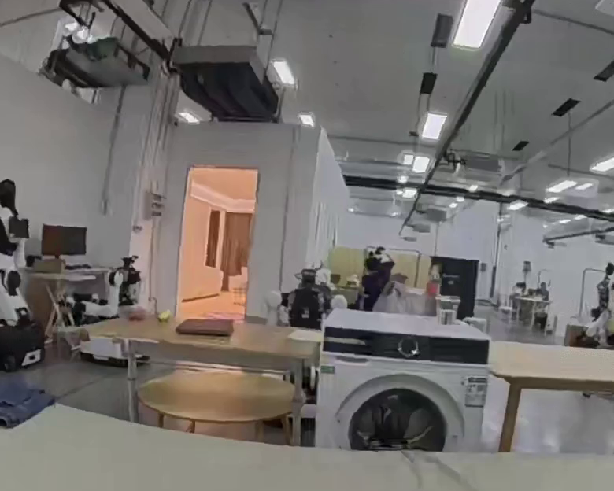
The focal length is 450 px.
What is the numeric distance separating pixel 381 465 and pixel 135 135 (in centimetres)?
619.9

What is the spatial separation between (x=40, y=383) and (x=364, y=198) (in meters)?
6.26

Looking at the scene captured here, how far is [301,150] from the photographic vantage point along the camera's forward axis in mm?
6628

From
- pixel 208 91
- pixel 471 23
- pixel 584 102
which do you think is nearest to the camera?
pixel 471 23

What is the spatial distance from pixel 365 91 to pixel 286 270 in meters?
4.43

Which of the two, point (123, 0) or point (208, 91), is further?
point (208, 91)

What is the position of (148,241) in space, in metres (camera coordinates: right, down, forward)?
(-2.338, -0.111, 6.421)

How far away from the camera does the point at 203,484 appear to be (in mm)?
842

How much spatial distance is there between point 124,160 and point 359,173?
4331mm

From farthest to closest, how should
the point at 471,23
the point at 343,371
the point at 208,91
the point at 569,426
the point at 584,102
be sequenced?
the point at 584,102, the point at 208,91, the point at 471,23, the point at 569,426, the point at 343,371

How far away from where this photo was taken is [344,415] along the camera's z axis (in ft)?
4.78

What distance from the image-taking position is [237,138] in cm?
669.4

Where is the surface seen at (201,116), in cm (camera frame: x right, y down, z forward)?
(-172.3, -206.9, 699.3)

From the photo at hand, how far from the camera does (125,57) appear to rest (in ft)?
17.86

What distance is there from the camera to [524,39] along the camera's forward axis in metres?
6.38

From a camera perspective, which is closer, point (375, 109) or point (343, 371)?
point (343, 371)

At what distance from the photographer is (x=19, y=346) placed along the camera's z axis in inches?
127.64

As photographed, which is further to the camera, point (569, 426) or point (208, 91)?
point (208, 91)

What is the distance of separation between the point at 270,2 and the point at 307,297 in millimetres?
5807

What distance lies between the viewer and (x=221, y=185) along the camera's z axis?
23.061 feet

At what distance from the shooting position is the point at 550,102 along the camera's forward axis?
7.71 metres

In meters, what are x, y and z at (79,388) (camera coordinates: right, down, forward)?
(-1.787, 0.997, 3.076)

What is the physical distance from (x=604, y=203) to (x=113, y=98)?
8.41m
